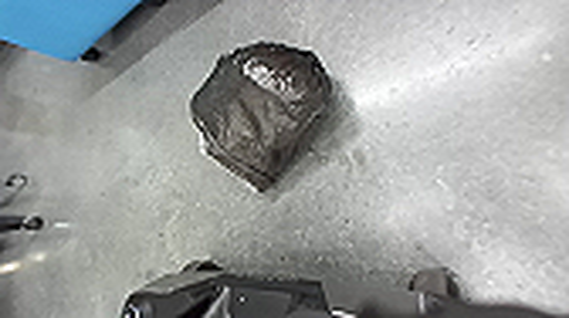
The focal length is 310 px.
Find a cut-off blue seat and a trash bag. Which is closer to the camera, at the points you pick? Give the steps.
Cut-off blue seat: pixel (62, 25), depth ≈ 109.6 cm
Trash bag: pixel (262, 120), depth ≈ 66.8 cm
Depths: 66.8 < 109.6
Answer: trash bag
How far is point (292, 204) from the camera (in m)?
0.796
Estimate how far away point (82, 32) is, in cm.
114.7
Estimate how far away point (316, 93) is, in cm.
64.9
